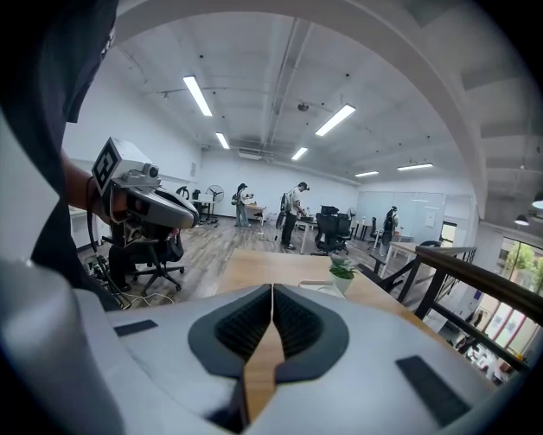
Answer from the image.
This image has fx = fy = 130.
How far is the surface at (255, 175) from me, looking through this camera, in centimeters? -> 551.2 cm
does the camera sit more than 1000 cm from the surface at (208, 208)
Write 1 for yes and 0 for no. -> 0
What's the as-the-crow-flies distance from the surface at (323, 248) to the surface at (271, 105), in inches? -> 139.8 in
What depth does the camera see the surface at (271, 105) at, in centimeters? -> 268.5 cm
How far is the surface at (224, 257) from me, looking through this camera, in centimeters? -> 225.5 cm
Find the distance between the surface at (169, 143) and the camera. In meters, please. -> 2.994 m
